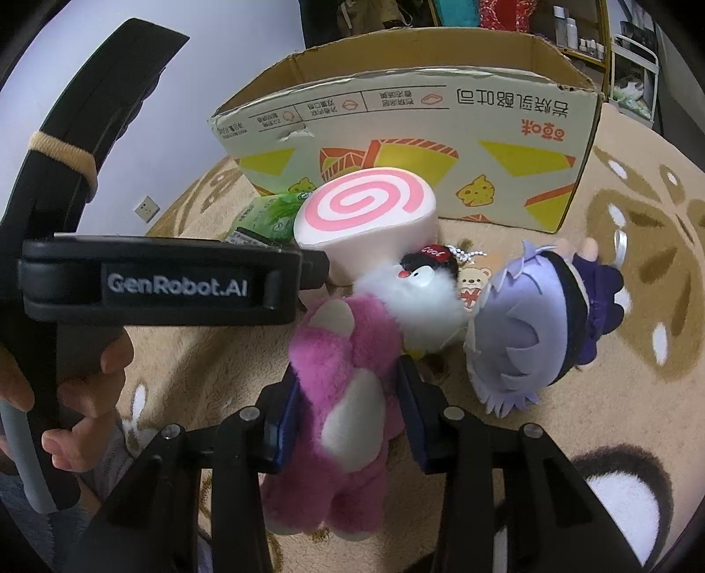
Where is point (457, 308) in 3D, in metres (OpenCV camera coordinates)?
(0.048, 0.007, 0.119)

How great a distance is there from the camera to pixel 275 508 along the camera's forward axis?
6.9cm

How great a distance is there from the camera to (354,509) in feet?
0.250

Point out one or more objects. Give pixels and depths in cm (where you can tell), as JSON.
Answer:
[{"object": "pale wall", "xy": [229, 57]}, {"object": "socket", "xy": [147, 208], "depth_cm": 86.5}]

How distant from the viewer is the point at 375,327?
0.360 feet

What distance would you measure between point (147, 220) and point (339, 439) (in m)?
1.238

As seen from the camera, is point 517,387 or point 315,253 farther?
point 315,253

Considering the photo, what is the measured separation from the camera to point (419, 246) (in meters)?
0.141

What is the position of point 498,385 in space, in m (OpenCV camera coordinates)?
(0.061, 0.039, 0.097)

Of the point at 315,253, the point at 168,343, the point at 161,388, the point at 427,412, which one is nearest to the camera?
the point at 427,412

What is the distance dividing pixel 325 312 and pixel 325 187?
84 mm

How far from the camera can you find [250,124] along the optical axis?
0.143 metres

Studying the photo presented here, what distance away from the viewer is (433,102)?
4.03 inches

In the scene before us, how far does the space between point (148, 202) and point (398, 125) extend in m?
1.177

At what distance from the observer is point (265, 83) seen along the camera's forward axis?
0.187 metres

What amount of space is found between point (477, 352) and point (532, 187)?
4.20 inches

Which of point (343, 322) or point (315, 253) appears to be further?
point (315, 253)

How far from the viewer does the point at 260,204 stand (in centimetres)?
20.4
